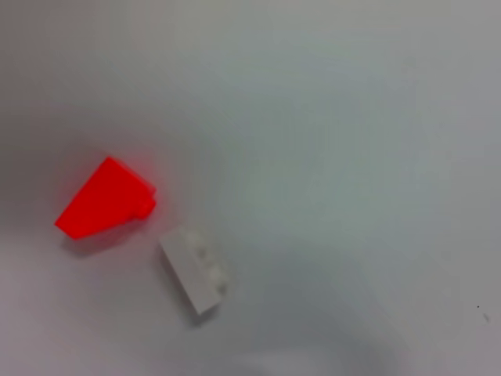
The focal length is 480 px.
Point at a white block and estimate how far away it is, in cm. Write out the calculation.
Pixel: (196, 270)
Opposite edges: (177, 229), (218, 304)
Size in the image = sqrt((218 - 177)^2 + (304 - 229)^2) = 85 px
Real size ≈ 3.1 cm
Depth = focal length * real size / size in the image = 480 * 3.1 / 85 = 17.5 cm
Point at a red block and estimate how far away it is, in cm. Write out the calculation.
Pixel: (106, 198)
Opposite edges: (86, 237), (137, 174)
Size in the image = sqrt((137 - 86)^2 + (237 - 174)^2) = 81 px
Real size ≈ 2.9 cm
Depth = focal length * real size / size in the image = 480 * 2.9 / 81 = 17.2 cm
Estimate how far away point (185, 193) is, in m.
0.19
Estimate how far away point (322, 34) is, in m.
0.18
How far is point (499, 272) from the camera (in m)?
0.18
